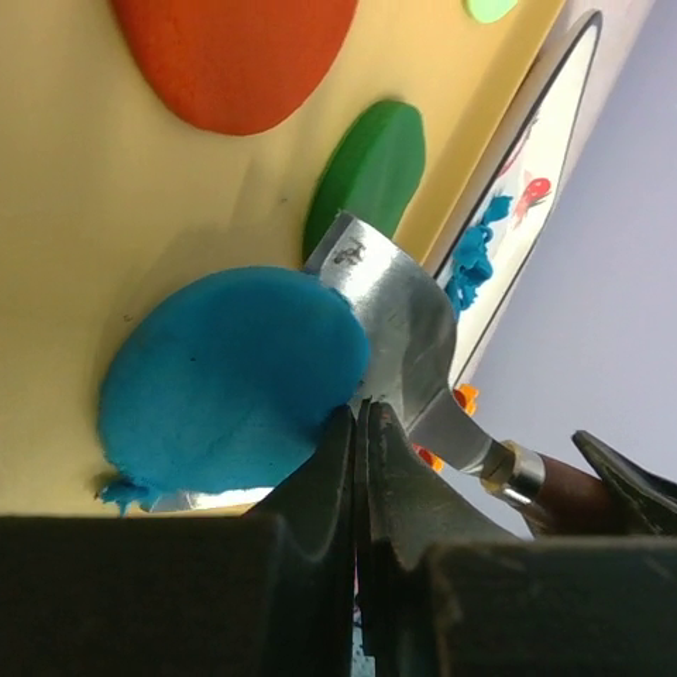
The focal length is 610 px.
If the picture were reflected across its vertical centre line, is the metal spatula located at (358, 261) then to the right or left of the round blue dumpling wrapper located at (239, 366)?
left
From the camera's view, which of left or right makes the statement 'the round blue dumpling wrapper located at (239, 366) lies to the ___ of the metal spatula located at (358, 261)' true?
left
